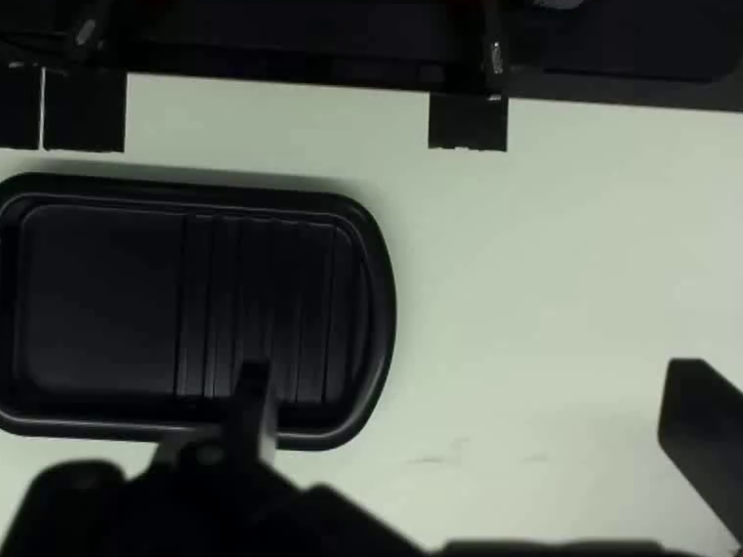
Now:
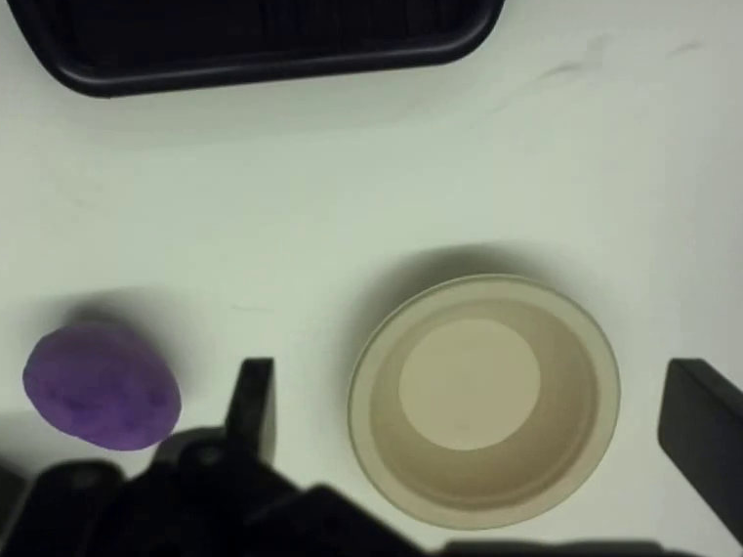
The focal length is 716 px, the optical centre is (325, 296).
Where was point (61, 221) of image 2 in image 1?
out of view
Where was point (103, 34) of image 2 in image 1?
[37, 374]
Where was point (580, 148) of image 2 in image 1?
[437, 529]
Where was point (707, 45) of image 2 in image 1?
[553, 459]
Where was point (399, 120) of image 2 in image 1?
hidden
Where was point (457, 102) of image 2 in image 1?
[333, 473]
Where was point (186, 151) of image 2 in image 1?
hidden
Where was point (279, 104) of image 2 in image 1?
hidden
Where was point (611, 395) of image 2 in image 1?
out of view
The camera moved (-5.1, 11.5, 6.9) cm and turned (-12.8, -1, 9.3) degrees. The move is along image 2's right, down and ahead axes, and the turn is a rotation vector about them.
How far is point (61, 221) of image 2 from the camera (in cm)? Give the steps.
Same point in image 1: out of view, so can't triangulate
Estimated depth ≈ 40.7 cm
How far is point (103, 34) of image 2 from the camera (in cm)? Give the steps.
Same point in image 1: (37, 374)
Lens distortion: small
With the camera's turn undone = (37, 374) rotated by (12.8, 1, -9.3) degrees = (56, 258)
Parallax in y = 258 − 34 = 224 px
Pixels from centre = 258 − 296 = -38 px
Depth = (focal length × move down − pixels from centre × move ahead) ÷ parallax = (716 × 11.5 − (-38) × 6.9) ÷ 224 = (8234 − (-262.2)) ÷ 224 = 8496.2 ÷ 224 = 37.9 cm
